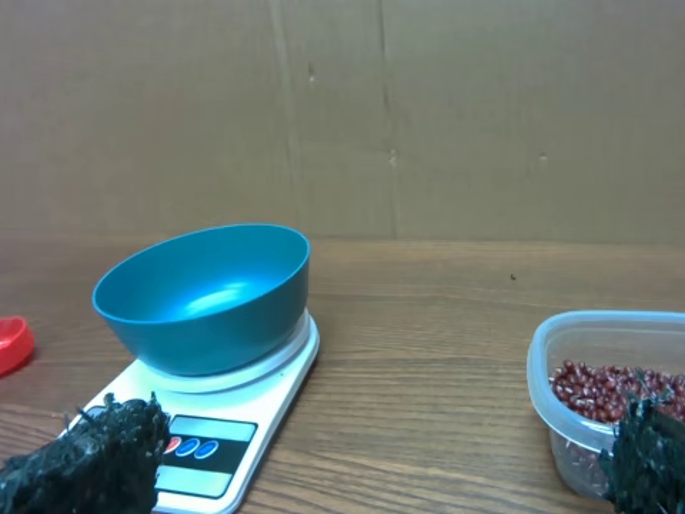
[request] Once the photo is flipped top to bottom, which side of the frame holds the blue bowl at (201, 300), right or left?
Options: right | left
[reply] left
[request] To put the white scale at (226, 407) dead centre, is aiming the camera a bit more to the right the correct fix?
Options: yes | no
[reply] no
